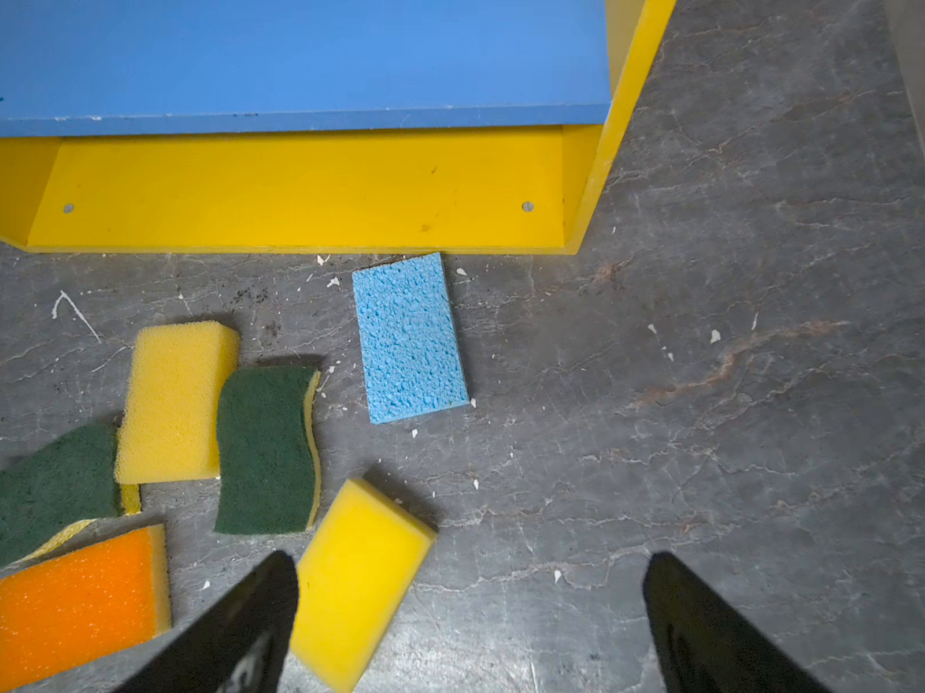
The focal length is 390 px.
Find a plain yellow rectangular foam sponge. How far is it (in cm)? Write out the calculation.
Location: (370, 544)
Edge pixels: (301, 559), (395, 610)
Size in pixels = √((395 − 301)² + (610 − 559)²) = 107 px
Real size ≈ 6.9 cm
Distance = focal length × real size / size in pixels = 390 × 6.9 / 107 = 25.1 cm
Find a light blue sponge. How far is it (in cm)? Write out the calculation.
Location: (409, 340)
Edge pixels: (391, 264), (420, 414)
Size in pixels = √((420 − 391)² + (414 − 264)²) = 153 px
Real size ≈ 11.8 cm
Distance = focal length × real size / size in pixels = 390 × 11.8 / 153 = 30.1 cm
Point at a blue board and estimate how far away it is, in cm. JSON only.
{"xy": [51, 66], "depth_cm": 22.5}
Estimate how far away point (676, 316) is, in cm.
31.0
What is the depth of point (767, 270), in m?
0.31
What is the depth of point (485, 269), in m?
0.33
